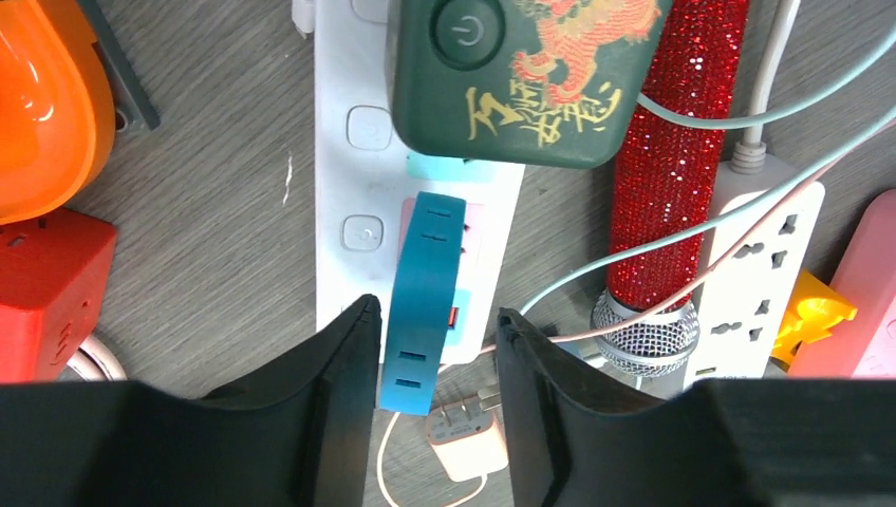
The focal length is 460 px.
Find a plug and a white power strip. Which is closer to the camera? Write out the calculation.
Plug: at (465, 437), depth ~ 26.7 cm
White power strip: at (371, 174), depth ~ 16.8 cm
Depths: 16.8 < 26.7
Closer: white power strip
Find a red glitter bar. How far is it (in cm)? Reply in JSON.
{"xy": [667, 158], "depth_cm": 17.3}
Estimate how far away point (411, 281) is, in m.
0.133
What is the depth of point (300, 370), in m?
0.085
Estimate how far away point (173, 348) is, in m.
0.238
